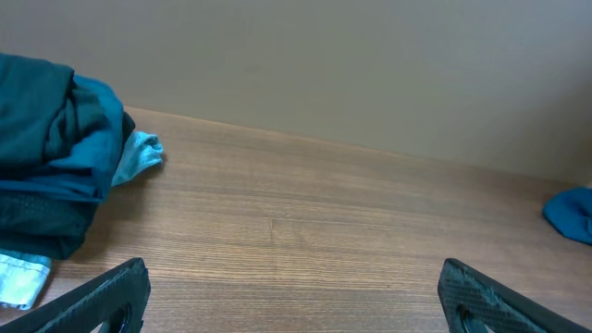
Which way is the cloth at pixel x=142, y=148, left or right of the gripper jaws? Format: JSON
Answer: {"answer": "left"}
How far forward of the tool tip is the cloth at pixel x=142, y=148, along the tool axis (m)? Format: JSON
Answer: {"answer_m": 0.292}
